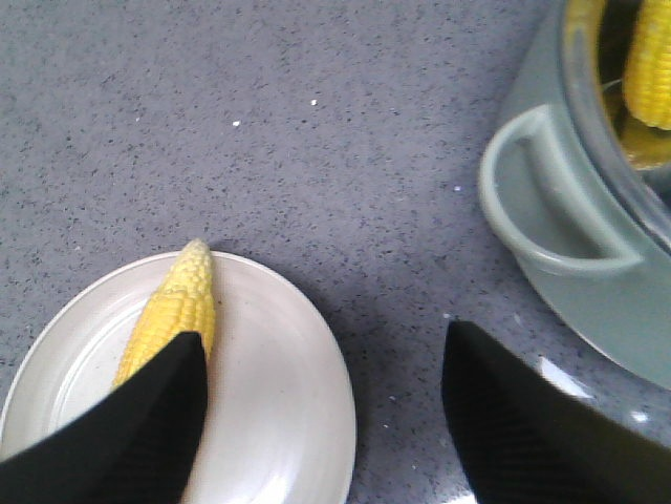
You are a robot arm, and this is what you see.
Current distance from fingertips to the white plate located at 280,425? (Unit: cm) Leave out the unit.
18.7
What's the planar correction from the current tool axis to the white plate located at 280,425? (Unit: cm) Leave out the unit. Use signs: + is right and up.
(-2.2, -13.4)
